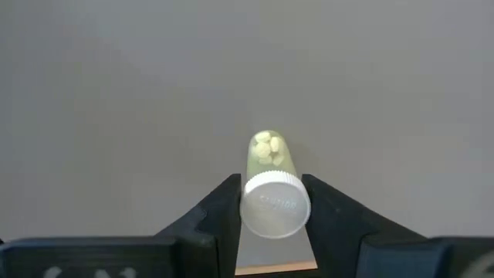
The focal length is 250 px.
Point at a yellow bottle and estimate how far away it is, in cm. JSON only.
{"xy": [272, 185], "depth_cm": 8.8}
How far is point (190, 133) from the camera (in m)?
0.153
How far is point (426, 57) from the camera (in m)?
0.132
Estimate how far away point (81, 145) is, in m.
0.158
